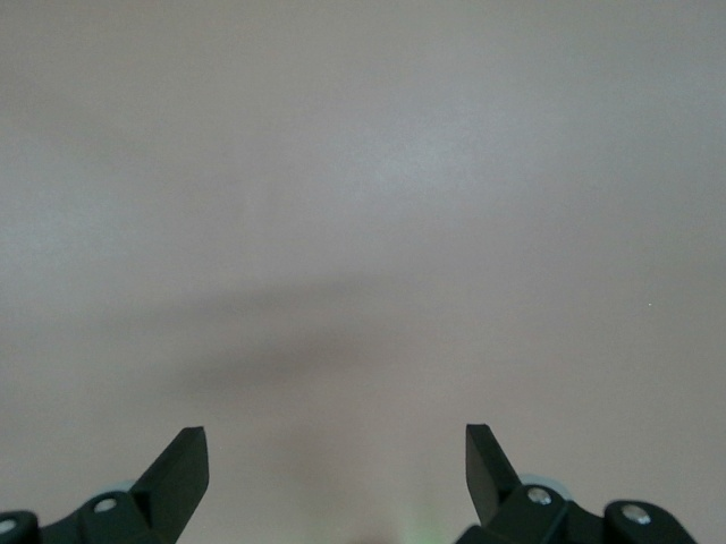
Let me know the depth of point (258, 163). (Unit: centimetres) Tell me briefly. From the viewpoint of this photo, point (258, 163) is 61.8 centimetres away.
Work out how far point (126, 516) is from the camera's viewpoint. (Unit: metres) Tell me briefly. The depth of point (126, 516) is 0.106 metres.
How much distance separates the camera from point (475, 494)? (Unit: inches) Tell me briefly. Measured from the camera, point (475, 494) is 5.3 inches away.
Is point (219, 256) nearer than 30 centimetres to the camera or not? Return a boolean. False
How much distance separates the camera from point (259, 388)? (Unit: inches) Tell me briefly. The depth of point (259, 388) is 26.3 inches.
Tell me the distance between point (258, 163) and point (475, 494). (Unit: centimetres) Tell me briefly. The distance separating point (258, 163) and point (475, 494) is roughly 56.4 centimetres.
